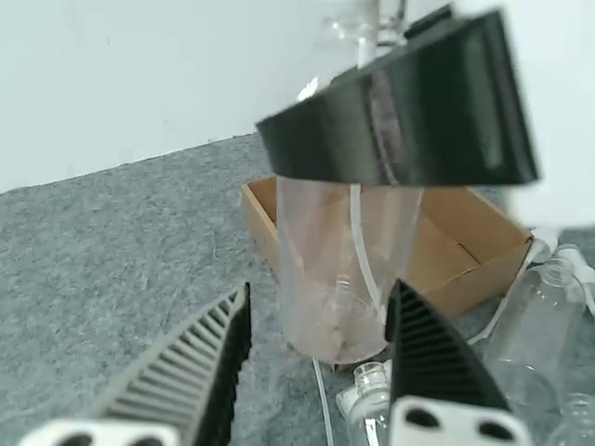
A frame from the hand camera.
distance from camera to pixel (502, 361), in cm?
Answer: 25 centimetres.
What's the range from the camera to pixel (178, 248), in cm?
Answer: 32 centimetres.
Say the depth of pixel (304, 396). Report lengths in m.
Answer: 0.24 metres.
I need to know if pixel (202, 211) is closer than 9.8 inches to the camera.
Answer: No.
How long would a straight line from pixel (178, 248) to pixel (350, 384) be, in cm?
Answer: 16 centimetres.
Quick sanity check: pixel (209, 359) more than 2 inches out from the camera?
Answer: Yes.
